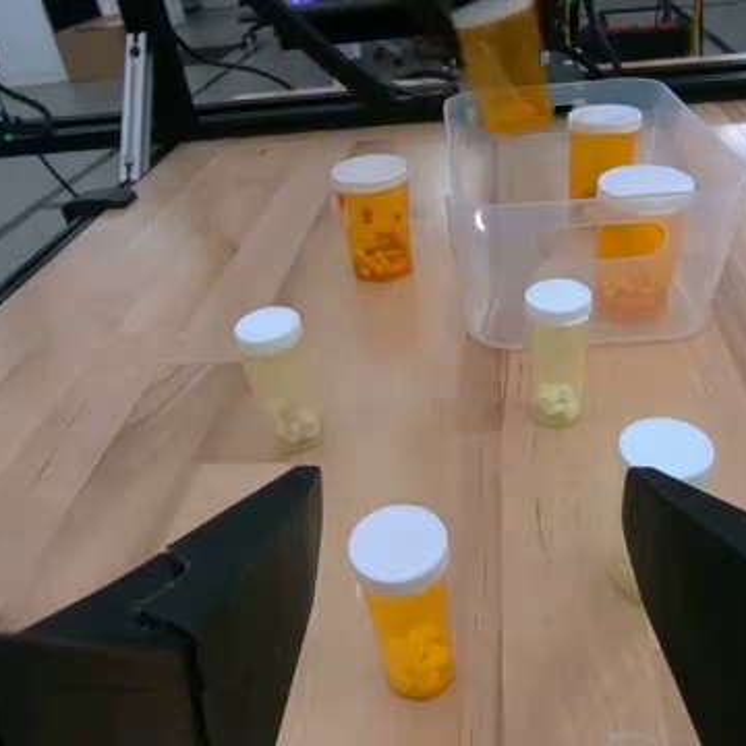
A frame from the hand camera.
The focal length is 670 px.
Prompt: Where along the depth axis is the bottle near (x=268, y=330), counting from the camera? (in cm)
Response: 26cm

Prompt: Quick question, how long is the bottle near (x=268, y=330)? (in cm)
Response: 6cm

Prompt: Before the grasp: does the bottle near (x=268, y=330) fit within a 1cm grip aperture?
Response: no

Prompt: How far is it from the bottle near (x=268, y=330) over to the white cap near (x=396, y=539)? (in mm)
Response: 125mm

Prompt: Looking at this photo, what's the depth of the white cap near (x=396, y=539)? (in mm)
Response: 167mm

